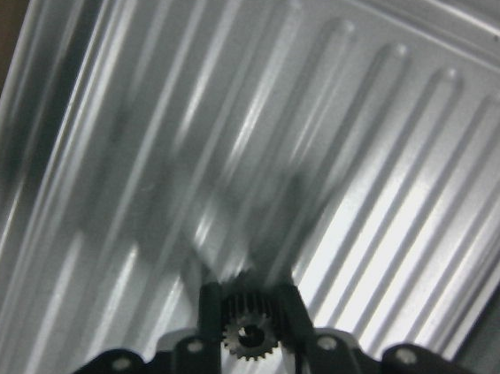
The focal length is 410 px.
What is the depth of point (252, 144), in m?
0.144
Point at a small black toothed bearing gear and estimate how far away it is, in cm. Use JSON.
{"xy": [249, 313], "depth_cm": 14.2}
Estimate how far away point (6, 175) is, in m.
0.144
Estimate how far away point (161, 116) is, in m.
0.141
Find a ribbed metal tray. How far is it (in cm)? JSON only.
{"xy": [215, 114], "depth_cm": 14.1}
